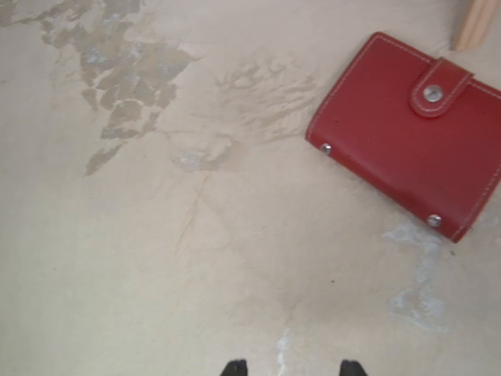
I need the width of the red wallet at x=424, y=130. Roughly is fine.
Answer:
0.10 m
I want to know how far the red wallet at x=424, y=130 is from the camera. Roughly is fine.
Answer:
0.18 m
